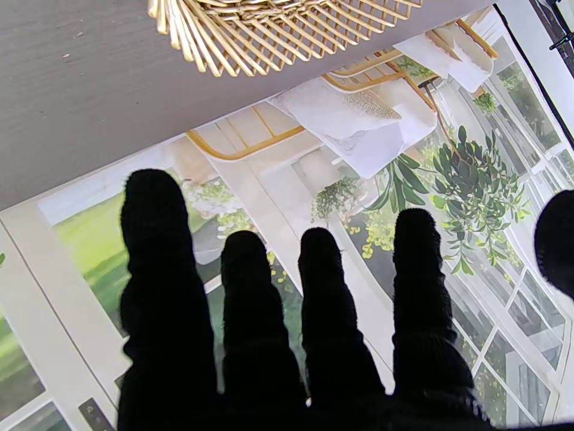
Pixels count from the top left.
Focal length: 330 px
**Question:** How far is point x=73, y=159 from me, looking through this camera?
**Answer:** I'd say 40.9 centimetres.

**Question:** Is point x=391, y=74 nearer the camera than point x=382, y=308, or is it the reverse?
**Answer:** Point x=382, y=308, it seems.

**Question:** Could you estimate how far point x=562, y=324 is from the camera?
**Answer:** Estimated at 70.4 centimetres.

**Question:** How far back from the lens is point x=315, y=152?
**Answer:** Roughly 58.1 centimetres from the viewpoint.

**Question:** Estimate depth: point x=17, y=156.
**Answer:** I'd say 34.2 centimetres.

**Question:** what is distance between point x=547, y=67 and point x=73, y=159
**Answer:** Best guess: 163.1 centimetres.

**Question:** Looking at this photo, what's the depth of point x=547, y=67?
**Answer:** It's 121.1 centimetres away.

